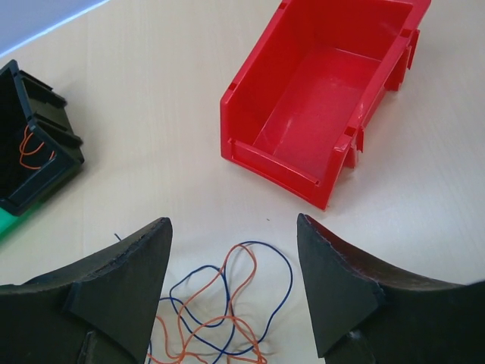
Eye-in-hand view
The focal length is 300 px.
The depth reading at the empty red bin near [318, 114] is 317mm.
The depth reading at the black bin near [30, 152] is 463mm.
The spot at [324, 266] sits 100mm from the camera.
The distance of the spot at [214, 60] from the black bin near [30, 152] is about 324mm.
